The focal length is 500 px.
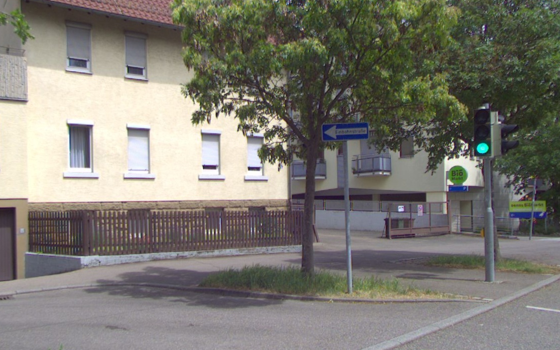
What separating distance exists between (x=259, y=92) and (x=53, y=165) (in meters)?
8.79

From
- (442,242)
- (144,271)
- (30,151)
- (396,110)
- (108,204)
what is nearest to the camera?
(396,110)

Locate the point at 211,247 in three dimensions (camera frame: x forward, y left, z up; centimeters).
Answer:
(1449, 205, -207)

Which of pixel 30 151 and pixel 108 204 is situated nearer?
pixel 30 151

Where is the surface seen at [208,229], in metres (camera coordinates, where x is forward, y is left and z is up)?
(14.37, 2.10, -1.53)

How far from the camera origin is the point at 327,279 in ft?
29.2

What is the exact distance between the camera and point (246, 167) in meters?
18.8

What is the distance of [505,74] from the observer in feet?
38.0

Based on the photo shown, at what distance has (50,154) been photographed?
14453 mm

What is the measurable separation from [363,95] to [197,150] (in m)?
9.51

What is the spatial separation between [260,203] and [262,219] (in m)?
3.46

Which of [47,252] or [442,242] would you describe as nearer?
[47,252]

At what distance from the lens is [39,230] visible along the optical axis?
43.6 feet

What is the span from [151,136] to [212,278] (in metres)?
8.38

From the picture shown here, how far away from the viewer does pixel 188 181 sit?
56.7 ft

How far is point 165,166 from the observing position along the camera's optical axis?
1675cm

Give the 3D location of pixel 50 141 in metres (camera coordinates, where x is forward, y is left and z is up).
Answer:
(14.48, 6.94, 1.00)

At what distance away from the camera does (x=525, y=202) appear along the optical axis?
32.1m

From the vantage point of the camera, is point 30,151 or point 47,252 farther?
point 30,151

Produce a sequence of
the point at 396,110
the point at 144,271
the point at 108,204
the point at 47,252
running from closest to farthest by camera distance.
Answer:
the point at 396,110, the point at 144,271, the point at 47,252, the point at 108,204

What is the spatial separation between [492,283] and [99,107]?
12.0m

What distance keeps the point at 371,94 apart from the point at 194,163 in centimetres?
896

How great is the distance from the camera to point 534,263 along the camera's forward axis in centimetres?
1261
